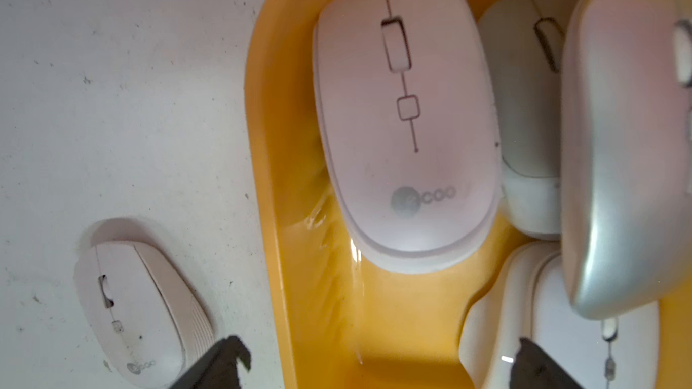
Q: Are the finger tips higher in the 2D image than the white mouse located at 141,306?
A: No.
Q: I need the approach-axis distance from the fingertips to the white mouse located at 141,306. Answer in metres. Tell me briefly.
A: Around 0.074 m forward.
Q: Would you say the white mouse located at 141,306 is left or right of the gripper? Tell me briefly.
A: Left, that's it.
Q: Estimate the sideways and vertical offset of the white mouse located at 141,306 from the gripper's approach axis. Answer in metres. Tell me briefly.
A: Shift 0.129 m left and 0.061 m down.
